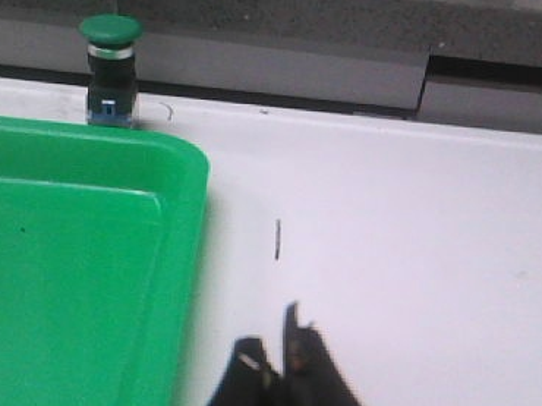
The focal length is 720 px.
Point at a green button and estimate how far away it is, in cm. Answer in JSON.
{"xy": [106, 30], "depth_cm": 43.7}
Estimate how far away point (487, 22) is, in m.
0.496
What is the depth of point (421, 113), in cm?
55.0
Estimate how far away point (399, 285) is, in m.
0.378
